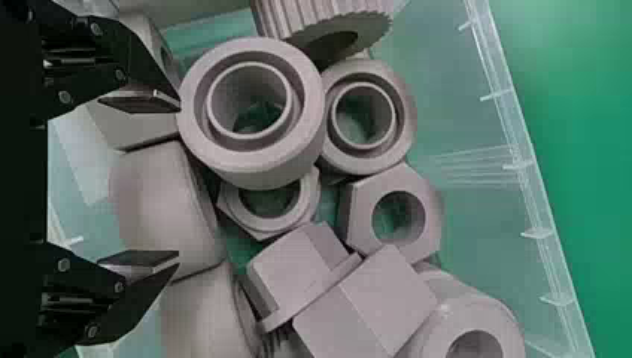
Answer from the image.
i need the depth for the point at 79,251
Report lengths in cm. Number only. 16.2
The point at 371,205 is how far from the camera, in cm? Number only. 27.3
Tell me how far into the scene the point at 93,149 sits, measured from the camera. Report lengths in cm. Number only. 20.3
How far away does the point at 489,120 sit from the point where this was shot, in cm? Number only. 21.2
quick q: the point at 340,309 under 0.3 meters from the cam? yes
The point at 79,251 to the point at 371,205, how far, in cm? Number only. 20.1
